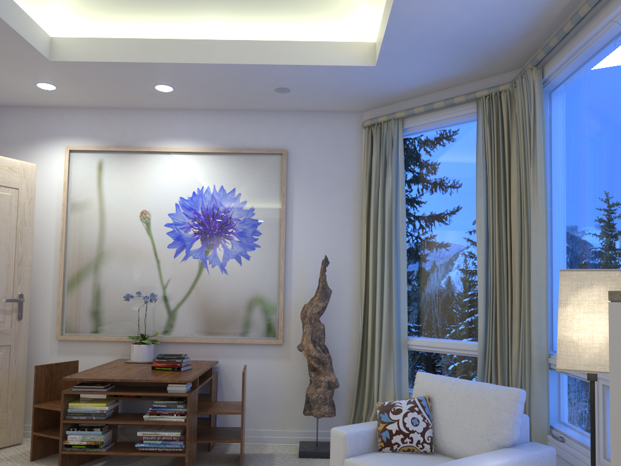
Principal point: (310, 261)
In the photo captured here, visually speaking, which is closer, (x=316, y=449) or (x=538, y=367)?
(x=538, y=367)

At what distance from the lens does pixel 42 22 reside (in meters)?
3.32

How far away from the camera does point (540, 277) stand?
285cm

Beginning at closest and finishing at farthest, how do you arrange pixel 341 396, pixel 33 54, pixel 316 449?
pixel 33 54
pixel 316 449
pixel 341 396

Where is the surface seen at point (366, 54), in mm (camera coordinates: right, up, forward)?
(342, 1260, 3272)

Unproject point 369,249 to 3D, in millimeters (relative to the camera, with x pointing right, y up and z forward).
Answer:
(433, 90, 3969)

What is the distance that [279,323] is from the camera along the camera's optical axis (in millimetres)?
3980

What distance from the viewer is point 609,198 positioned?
2.40 meters

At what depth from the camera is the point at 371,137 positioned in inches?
156

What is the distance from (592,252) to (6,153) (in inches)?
159

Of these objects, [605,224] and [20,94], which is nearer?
[605,224]

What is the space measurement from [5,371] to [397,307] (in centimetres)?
276

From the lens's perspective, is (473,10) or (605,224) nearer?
(605,224)

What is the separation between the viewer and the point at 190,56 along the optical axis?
3.28 m

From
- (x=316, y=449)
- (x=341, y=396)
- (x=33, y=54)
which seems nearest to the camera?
(x=33, y=54)

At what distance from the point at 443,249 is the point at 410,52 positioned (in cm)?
129

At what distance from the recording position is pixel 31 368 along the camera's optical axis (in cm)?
400

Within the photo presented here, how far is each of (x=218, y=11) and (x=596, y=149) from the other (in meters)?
2.27

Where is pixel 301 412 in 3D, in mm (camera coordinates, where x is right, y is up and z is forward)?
(-65, -1116, 3971)

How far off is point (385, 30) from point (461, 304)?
1760mm

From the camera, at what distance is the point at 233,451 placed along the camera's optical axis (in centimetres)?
376

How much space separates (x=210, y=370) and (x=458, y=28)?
2643 millimetres

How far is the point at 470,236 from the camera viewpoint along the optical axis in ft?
11.5
